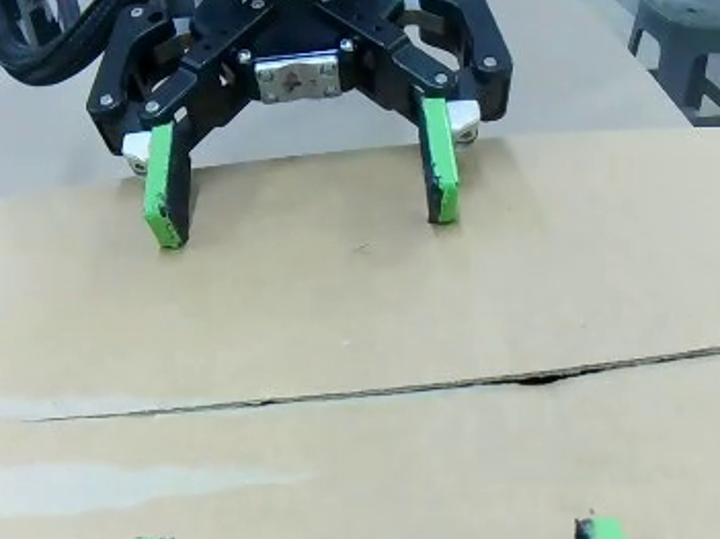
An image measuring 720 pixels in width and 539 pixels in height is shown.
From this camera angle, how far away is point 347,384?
0.648 feet

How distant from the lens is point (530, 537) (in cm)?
14.6

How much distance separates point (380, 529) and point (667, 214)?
160 mm

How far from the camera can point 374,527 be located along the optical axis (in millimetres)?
150

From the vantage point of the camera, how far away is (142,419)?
0.632ft

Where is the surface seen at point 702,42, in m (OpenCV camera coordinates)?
(0.924, -0.632, 1.809)

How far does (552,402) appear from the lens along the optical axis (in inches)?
7.39

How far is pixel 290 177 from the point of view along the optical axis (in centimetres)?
27.7

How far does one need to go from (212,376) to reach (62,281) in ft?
0.26

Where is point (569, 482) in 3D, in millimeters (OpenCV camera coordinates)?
(47, 47, 157)

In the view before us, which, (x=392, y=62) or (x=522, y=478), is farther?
(x=392, y=62)

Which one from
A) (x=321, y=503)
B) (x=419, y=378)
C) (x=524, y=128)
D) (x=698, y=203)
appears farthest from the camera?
(x=524, y=128)

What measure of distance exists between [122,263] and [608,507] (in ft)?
0.58

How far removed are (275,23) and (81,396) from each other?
6.10 inches

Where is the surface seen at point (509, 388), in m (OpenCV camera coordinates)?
(0.040, 0.031, 0.193)

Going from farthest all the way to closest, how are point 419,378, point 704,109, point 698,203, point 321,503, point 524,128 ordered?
1. point 704,109
2. point 524,128
3. point 698,203
4. point 419,378
5. point 321,503

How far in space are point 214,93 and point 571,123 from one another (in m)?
0.31

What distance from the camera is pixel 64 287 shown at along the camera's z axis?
24.1 cm

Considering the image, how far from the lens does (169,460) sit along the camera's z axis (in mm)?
182

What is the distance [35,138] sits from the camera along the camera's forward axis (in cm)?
54.7

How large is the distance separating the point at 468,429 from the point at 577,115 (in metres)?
0.38

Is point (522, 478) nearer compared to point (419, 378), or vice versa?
point (522, 478)

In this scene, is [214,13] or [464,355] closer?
[464,355]
